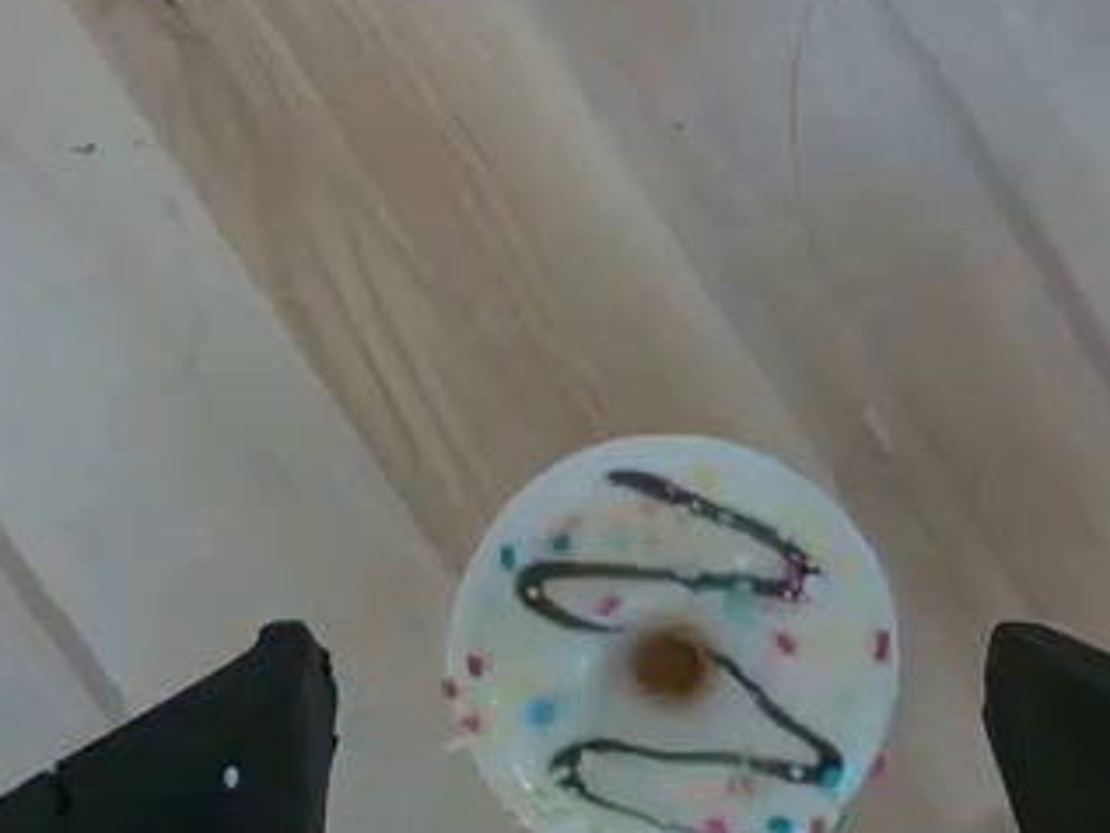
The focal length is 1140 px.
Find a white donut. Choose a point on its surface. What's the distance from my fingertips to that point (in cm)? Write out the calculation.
Where the fingertips would meet: pixel (667, 672), depth: about 10.9 cm
White donut: pixel (667, 537), depth: about 11.4 cm
Ahead = object depth - fingertip depth = 11.4 - 10.9 = 0.5 cm
Right of the fingertips: about 0.0 cm
Down from the fingertips: about -1.3 cm
Distance = sqrt(ahead^2 + right^2 + down^2) = sqrt(0.5^2 + 0.0^2 + (-1.3)^2) = 1.4 cm
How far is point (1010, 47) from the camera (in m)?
0.124
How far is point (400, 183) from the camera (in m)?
0.129
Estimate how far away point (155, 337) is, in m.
0.132
